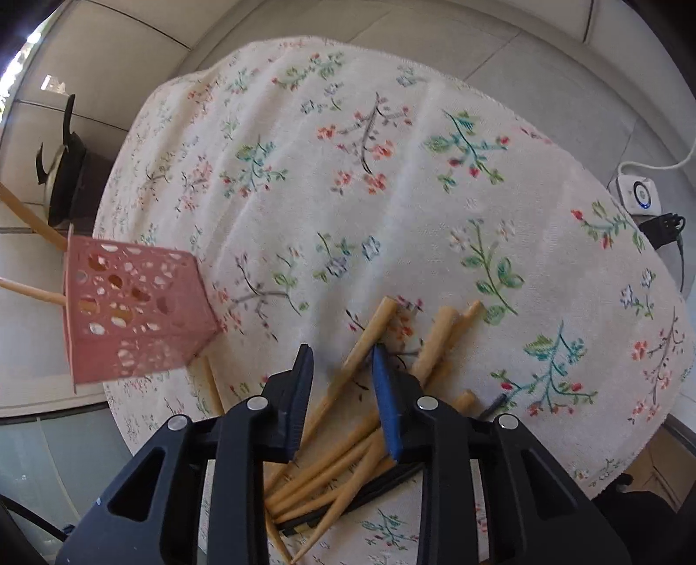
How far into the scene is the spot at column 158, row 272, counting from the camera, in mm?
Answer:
Around 142 mm.
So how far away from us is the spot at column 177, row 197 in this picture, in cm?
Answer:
It's about 19.3 cm away.
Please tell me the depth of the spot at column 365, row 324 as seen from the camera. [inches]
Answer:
That's 4.9 in.
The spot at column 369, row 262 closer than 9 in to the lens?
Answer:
yes
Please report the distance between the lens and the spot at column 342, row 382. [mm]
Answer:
Looks like 126 mm.
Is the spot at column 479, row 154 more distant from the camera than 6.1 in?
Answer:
no
